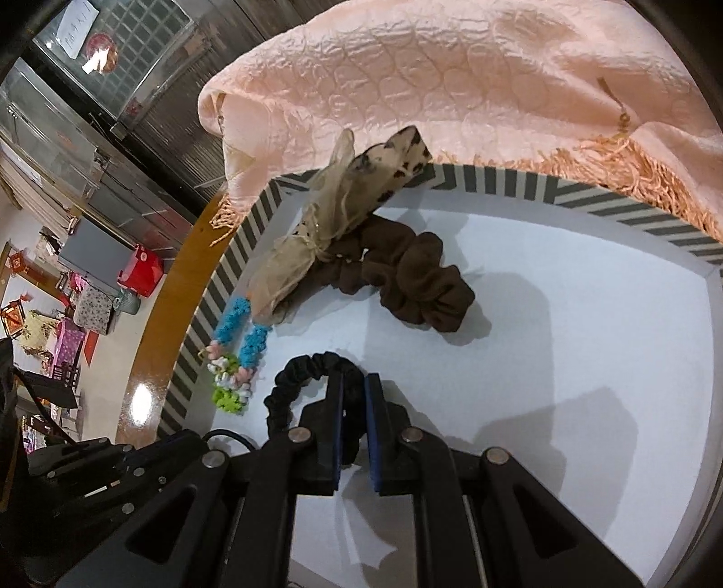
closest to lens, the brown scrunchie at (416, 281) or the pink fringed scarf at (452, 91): the brown scrunchie
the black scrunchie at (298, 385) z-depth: 14.2 centimetres
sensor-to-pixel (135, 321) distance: 200.1 centimetres
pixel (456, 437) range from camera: 10.5 centimetres
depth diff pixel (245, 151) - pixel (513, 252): 7.8 centimetres
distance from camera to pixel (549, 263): 11.5 centimetres
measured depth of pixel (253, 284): 15.4 centimetres
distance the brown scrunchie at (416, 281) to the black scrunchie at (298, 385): 8.2 centimetres
